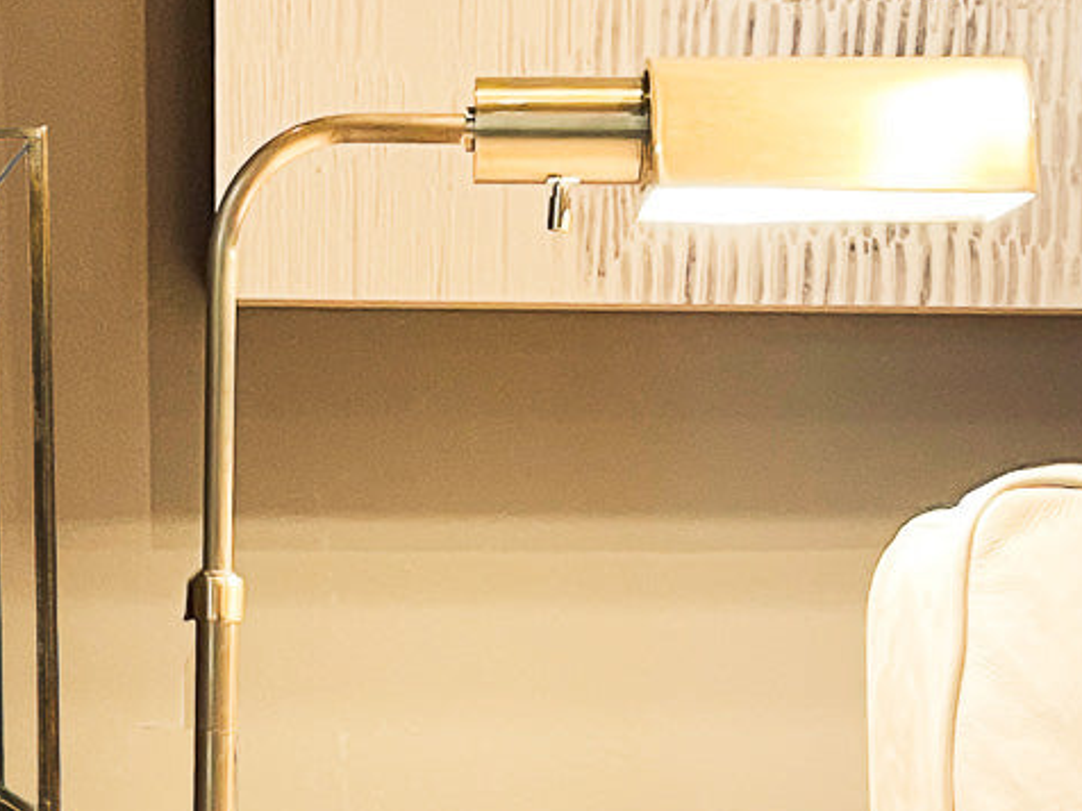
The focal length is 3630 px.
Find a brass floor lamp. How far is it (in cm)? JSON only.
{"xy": [683, 180], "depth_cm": 122.0}
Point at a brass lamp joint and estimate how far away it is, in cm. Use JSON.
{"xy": [560, 128], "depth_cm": 123.5}
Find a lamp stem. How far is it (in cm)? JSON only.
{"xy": [223, 546], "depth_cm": 132.0}
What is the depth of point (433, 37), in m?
1.496
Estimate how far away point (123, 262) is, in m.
1.532
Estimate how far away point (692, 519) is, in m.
1.576
